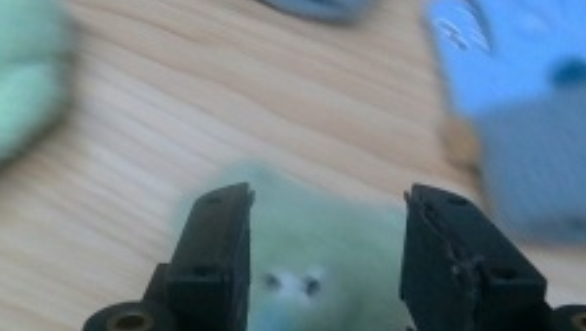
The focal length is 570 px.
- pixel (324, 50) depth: 215 mm
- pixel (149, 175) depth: 181 mm
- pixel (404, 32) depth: 222 mm
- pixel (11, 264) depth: 162 mm
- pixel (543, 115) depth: 187 mm
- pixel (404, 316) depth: 146 mm
